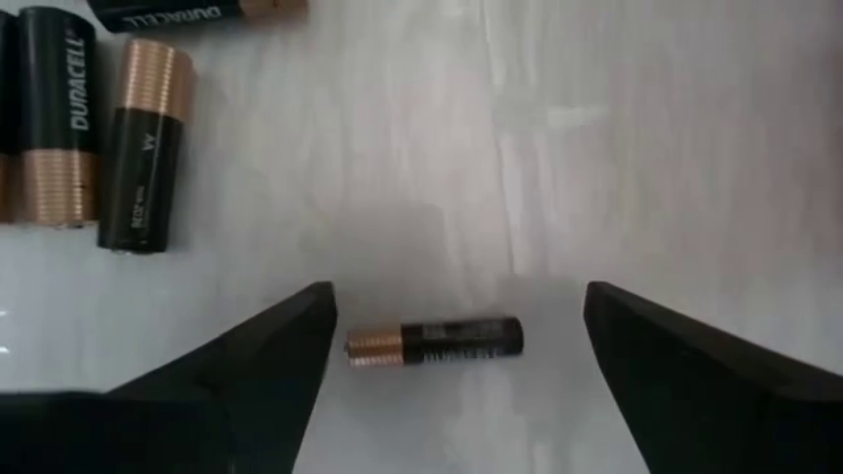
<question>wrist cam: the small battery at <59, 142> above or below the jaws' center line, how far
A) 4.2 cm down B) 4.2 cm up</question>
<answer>B</answer>
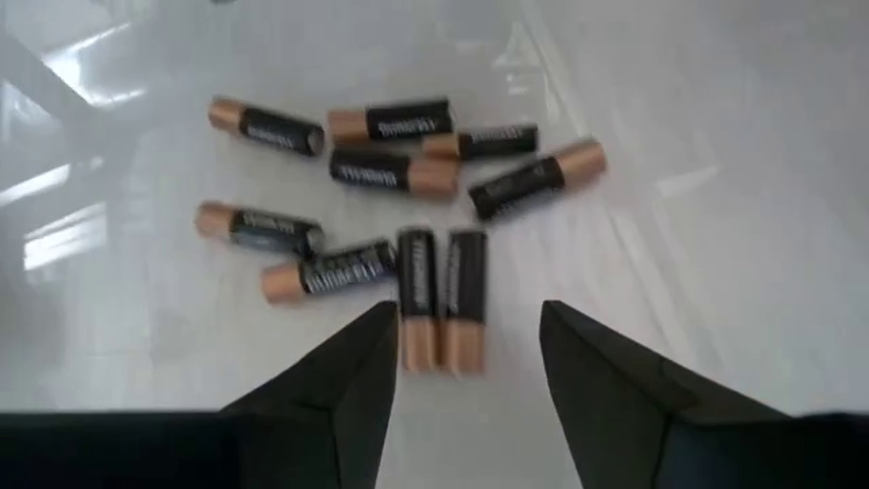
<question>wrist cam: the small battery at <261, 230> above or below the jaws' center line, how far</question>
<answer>0.2 cm up</answer>
